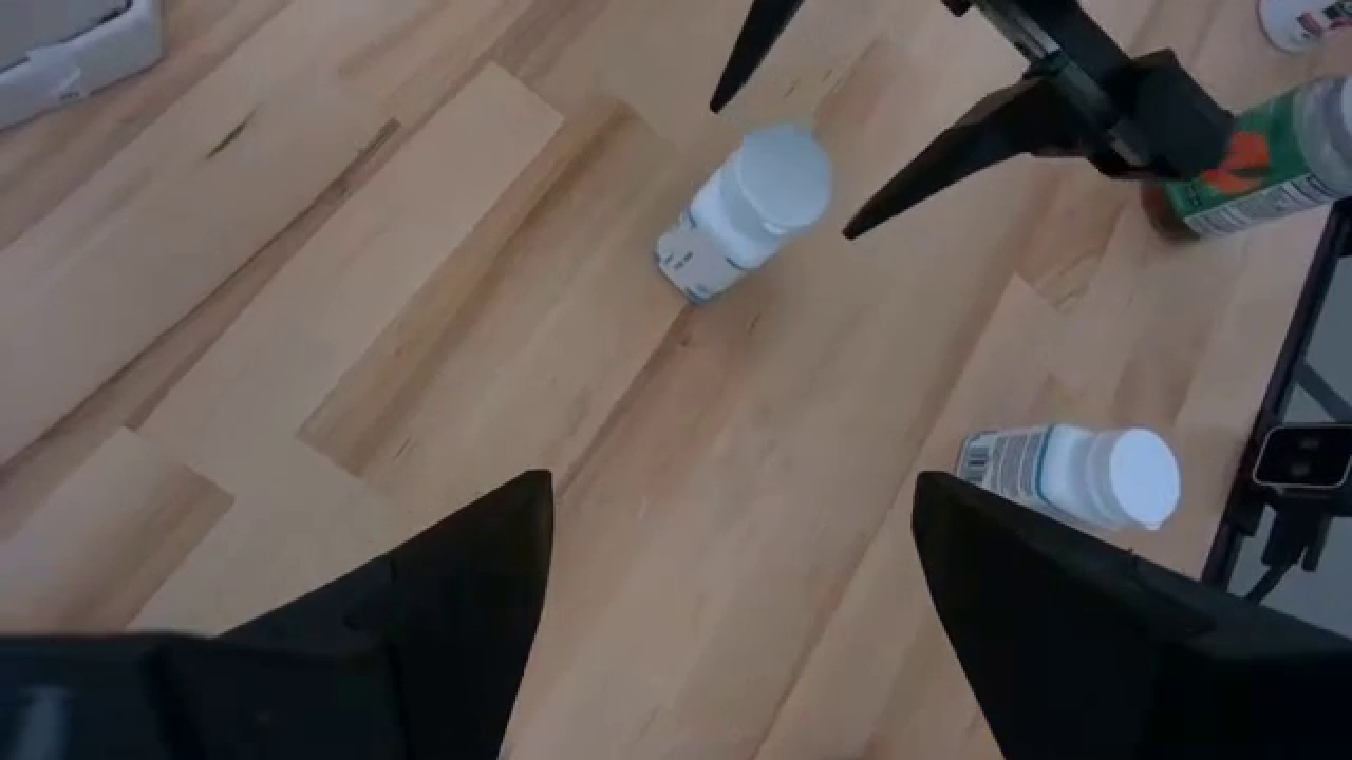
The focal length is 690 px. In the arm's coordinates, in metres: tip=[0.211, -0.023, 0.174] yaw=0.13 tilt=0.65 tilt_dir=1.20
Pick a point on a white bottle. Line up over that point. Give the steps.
White bottle: at (763, 199)
Going straight down, the gripper lands at: (552, 521)
Offset right in the image ≈ 0.056 m
Offset up in the image ≈ 0.110 m
Image right, in the arm's axes = (cos(yaw), sin(yaw)) = (cos(0.13), sin(0.13)) = (0.992, 0.130)
Image up, in the arm's axes = (-sin(yaw), cos(yaw)) = (-0.130, 0.992)
Move = offset right * image right + offset up * image up = 0.056 * (0.992, 0.130) + 0.110 * (-0.130, 0.992) = (0.041, 0.116) m
Target = tip + move = (0.211, -0.023) + (0.041, 0.116) = (0.252, 0.093) m
Distance to move = sqrt(0.041^2 + 0.116^2) = 0.123 m
Lined up to begin with (within 0.02 m)? 0.123 >= 0.02, so no
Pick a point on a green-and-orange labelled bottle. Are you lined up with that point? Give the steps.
Green-and-orange labelled bottle: at (1283, 172)
Going straight down, the gripper lands at: (552, 521)
Offset right in the image ≈ 0.360 m
Offset up in the image ≈ 0.178 m
Image right, in the arm's axes = (cos(yaw), sin(yaw)) = (cos(0.13), sin(0.13)) = (0.992, 0.130)
Image up, in the arm's axes = (-sin(yaw), cos(yaw)) = (-0.130, 0.992)
Move = offset right * image right + offset up * image up = 0.360 * (0.992, 0.130) + 0.178 * (-0.130, 0.992) = (0.334, 0.223) m
Target = tip + move = (0.211, -0.023) + (0.334, 0.223) = (0.545, 0.200) m
Distance to move = sqrt(0.334^2 + 0.223^2) = 0.402 m
Lined up (within 0.02 m)? 0.402 >= 0.02, so no
